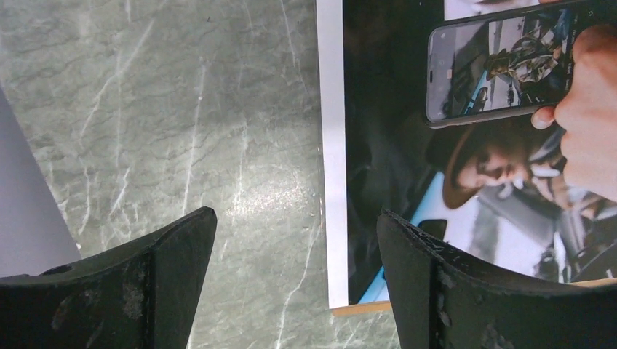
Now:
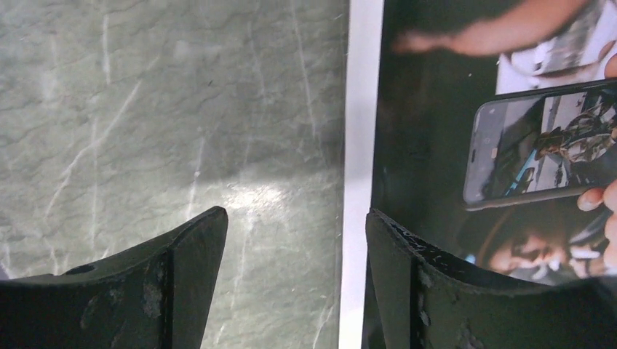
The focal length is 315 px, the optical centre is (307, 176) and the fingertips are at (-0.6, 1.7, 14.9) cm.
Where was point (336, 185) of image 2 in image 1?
[315, 107]
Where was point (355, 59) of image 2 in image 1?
out of view
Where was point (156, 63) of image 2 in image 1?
[165, 4]
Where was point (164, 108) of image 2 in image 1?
[172, 41]
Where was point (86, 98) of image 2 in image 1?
[112, 34]
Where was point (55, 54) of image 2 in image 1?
out of view
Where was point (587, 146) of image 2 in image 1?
[532, 67]
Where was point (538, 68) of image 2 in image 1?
out of view
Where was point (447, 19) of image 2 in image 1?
out of view
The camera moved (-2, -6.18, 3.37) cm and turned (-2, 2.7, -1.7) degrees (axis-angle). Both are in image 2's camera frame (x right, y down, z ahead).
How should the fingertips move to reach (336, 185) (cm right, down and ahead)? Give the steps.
Match in image 1: (315, 107)
Lens distortion: small
With the camera's turn undone = (315, 107) rotated by (2, -2.7, 1.7) degrees = (302, 95)
Parallax in y = 95 - 185 = -90 px
Pixels from centre = 95 - 176 = -81 px
Depth = (focal length * move down - pixels from centre * move ahead) / parallax = (315 * (-6.18) - (-81) * 3.37) / (-90) = (-1946.7 - (-272.97)) / (-90) = -1673.73 / (-90) = 18.6 cm
Right of the camera = (x - centre x) * depth / focal length = (336 - 307) * 18.6 / 315 = 1.7 cm
Down from the camera = (y - centre y) * depth / focal length = (185 - 176) * 18.6 / 315 = 0.5 cm
From the fingertips = (right, down, depth) - fingertips = (1.7, 0.5, 18.6) - (-0.6, 1.7, 14.9) = (2.3, -1.2, 3.7) cm
Is that point where the fingertips would close? no
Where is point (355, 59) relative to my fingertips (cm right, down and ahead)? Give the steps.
Match in image 1: out of view, so can't triangulate
Depth ~ 15.9 cm
Right of the camera = (x - centre x) * depth / focal length = (355 - 307) * 15.9 / 315 = 2.4 cm
Down from the camera = (y - centre y) * depth / focal length = (59 - 176) * 15.9 / 315 = -5.9 cm
From the fingertips = (right, down, depth) - fingertips = (2.4, -5.9, 15.9) - (-0.6, 1.7, 14.9) = (3.0, -7.6, 1.0) cm
Is that point where the fingertips would close? no
